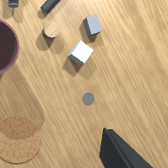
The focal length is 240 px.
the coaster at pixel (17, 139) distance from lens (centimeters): 45.6
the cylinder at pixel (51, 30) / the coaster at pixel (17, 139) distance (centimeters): 22.4
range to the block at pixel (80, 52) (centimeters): 47.4
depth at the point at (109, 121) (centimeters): 52.4
